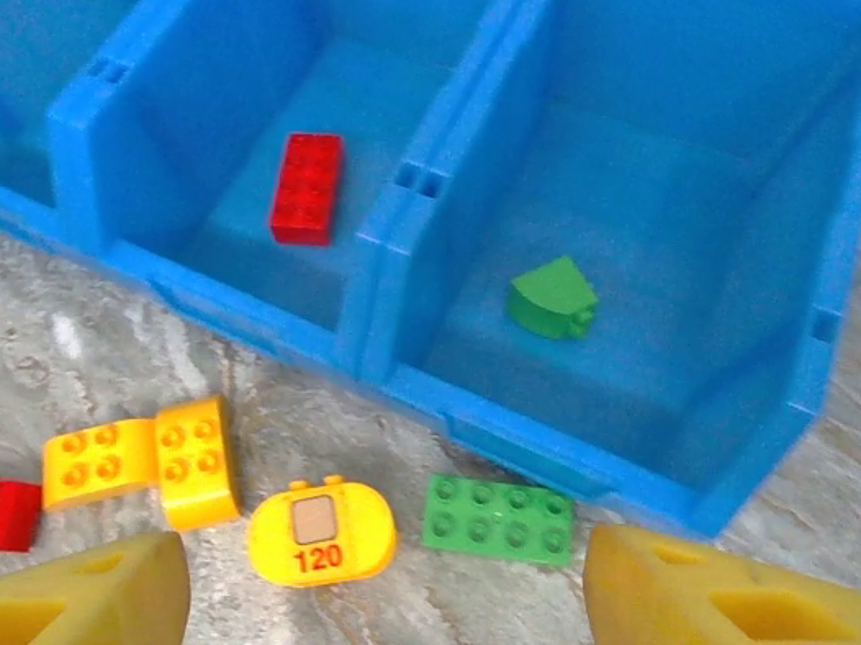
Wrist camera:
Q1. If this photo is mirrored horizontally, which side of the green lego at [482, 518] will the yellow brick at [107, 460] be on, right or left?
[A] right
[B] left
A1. [A] right

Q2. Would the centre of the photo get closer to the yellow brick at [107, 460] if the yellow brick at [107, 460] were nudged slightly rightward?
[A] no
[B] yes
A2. [B] yes

